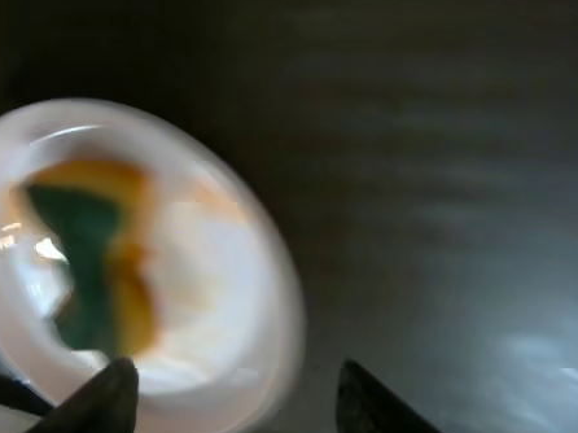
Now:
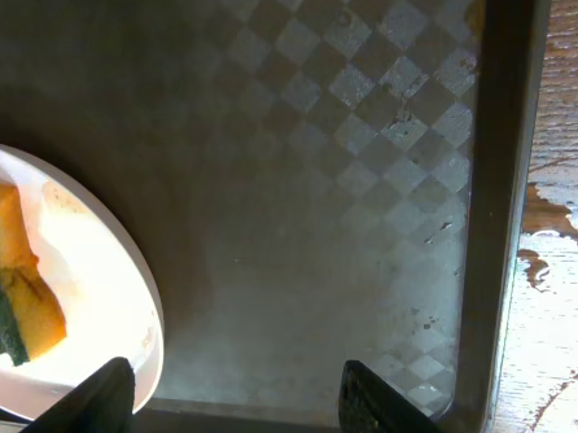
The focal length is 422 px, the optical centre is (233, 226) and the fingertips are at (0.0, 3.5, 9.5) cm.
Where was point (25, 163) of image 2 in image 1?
[186, 153]
